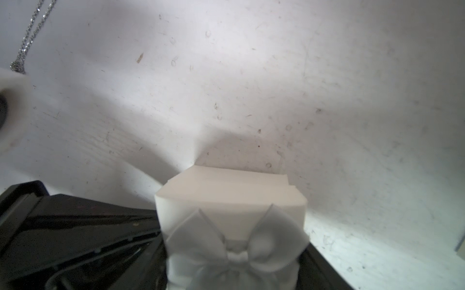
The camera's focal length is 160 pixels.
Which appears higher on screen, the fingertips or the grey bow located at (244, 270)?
the fingertips

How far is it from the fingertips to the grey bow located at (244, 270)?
2.4 centimetres

